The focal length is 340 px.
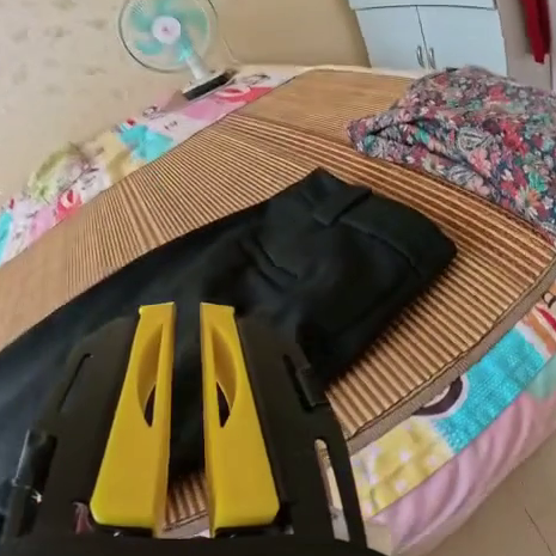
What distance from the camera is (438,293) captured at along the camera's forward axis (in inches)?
10.99

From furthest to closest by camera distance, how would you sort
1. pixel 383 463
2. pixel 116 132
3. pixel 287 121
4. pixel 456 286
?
pixel 116 132
pixel 287 121
pixel 456 286
pixel 383 463

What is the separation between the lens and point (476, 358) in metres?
0.230

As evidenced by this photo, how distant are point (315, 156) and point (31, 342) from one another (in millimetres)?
480

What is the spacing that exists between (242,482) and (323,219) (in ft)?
0.942

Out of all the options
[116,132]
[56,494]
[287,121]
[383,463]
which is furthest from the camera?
[116,132]

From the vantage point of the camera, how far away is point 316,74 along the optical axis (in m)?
0.813

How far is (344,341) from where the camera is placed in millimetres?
245

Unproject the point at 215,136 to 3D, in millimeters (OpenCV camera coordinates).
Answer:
(-126, -319, 722)

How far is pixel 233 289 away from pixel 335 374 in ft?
0.391

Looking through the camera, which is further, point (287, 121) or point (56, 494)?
point (287, 121)

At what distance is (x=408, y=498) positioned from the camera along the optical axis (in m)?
0.182

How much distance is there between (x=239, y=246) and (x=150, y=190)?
375mm

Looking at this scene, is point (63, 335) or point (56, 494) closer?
point (56, 494)

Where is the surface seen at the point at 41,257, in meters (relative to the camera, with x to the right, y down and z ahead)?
(-0.509, -0.057, 0.612)

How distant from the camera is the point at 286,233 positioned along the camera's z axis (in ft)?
1.115

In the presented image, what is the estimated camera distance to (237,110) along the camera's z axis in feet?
2.653

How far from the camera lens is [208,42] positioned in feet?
3.535

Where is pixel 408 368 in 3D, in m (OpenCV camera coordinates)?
(0.099, 0.063, 0.241)

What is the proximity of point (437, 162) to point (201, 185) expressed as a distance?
37.3 centimetres

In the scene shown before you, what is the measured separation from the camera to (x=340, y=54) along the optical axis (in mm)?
1602

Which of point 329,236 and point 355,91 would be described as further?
point 355,91

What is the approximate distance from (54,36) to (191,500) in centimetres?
158.2
